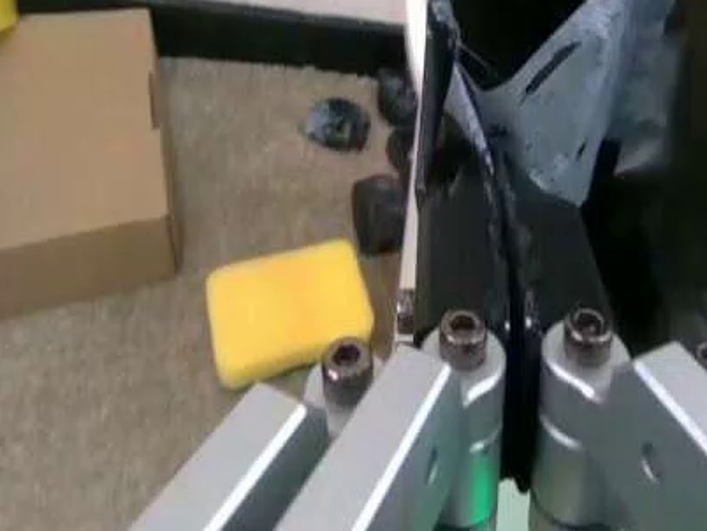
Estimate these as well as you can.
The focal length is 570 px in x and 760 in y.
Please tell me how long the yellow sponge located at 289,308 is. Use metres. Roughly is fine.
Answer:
0.11
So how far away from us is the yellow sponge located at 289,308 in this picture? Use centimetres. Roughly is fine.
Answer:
42
